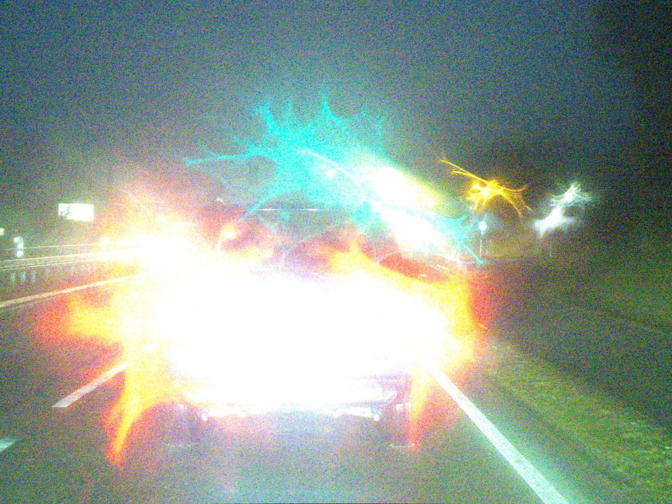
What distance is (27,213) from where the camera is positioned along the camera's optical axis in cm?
3359

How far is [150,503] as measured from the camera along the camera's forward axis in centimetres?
854

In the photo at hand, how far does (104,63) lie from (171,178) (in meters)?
1.75

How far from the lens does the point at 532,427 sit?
36.8ft

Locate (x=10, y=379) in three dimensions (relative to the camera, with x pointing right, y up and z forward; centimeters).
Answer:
(-343, -134, 1517)

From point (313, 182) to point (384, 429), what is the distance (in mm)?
1623

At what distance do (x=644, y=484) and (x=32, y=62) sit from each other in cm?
414

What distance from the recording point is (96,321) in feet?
29.6

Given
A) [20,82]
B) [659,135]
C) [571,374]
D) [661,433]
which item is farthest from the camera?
[659,135]

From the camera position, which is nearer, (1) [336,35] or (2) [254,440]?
(1) [336,35]

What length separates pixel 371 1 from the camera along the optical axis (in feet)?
24.9

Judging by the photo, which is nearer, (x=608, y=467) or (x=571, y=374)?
(x=608, y=467)

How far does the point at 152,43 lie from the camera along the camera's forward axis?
25.4ft

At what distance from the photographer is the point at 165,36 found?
781 centimetres

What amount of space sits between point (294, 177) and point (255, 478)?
1.87m

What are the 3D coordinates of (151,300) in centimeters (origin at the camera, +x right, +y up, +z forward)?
(-116, -30, 908)

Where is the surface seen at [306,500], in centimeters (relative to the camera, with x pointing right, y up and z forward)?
(-17, -147, 857)

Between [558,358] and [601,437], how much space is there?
6.14 metres

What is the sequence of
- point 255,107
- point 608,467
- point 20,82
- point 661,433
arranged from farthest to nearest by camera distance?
1. point 661,433
2. point 608,467
3. point 255,107
4. point 20,82

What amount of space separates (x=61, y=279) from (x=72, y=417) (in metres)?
22.3

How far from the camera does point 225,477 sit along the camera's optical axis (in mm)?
8948

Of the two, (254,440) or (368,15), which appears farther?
(254,440)

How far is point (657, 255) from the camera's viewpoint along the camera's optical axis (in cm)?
3983
